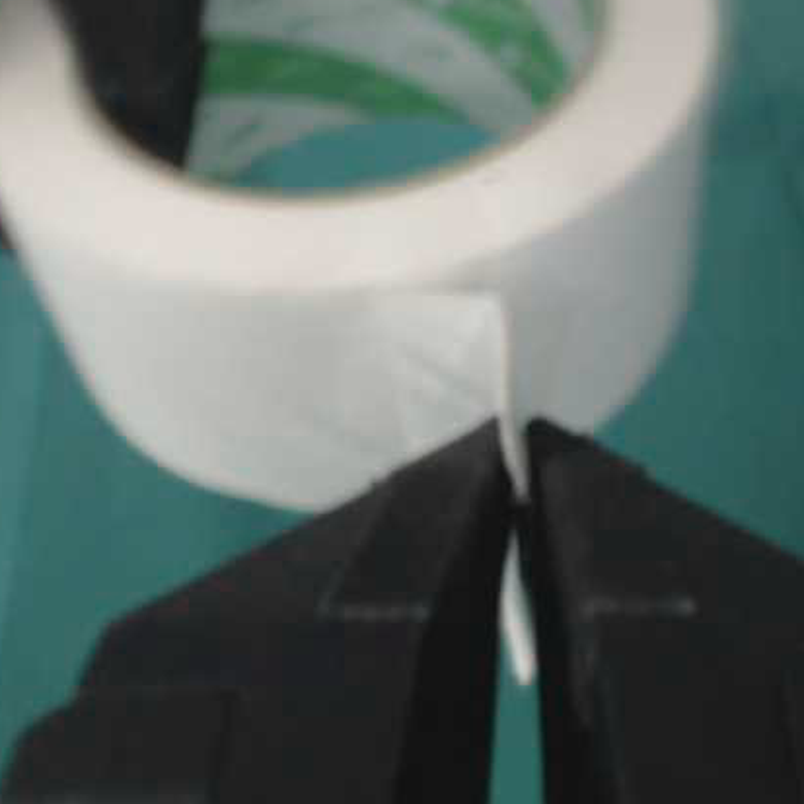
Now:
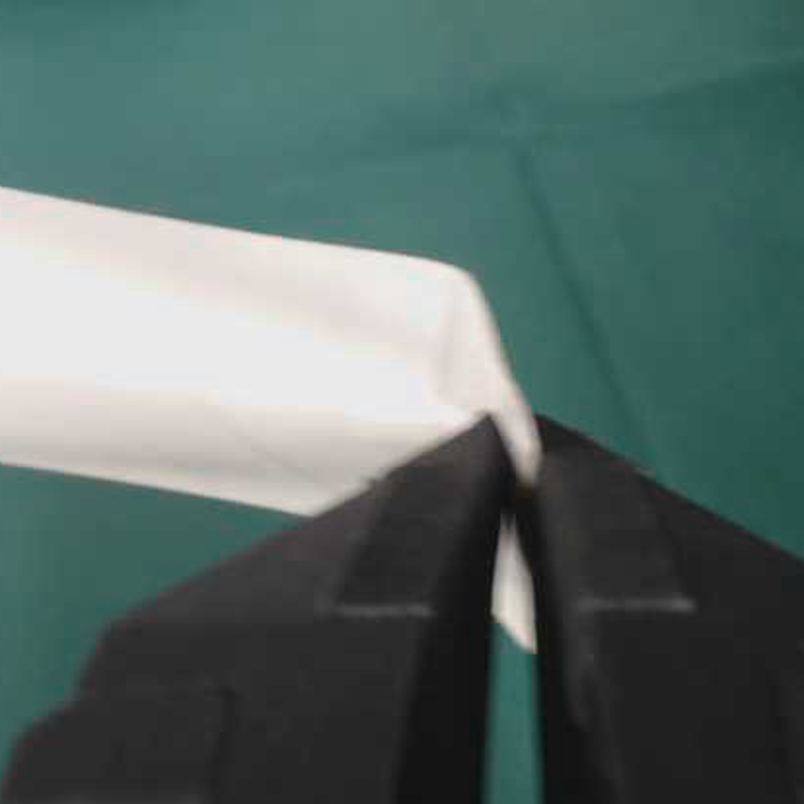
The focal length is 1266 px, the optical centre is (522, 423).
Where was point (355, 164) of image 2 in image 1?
hidden
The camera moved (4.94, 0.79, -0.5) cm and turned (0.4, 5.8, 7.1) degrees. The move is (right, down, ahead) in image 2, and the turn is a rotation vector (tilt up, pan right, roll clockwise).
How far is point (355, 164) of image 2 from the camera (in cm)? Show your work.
Same point in image 1: hidden, so can't triangulate
Estimated depth ≈ 39.2 cm
